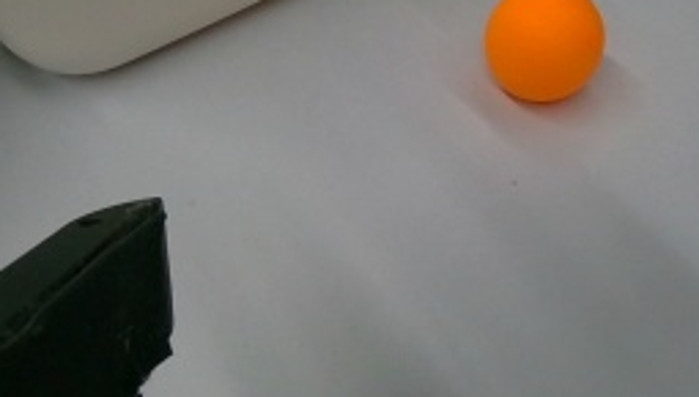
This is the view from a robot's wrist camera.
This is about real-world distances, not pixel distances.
Operator: How far are pixel column 585, row 64 and pixel column 587, row 26 from each other?
Robot: 12 mm
Operator: Please tell me the depth of pixel column 294, row 184 as seen from the camera.
[1] 44 mm
[2] 21 mm
[3] 201 mm
[4] 95 mm
Robot: [3]
Operator: Tell me if pixel column 585, row 64 is nearer to the camera than 100 mm.
[1] Yes
[2] No
Robot: [2]
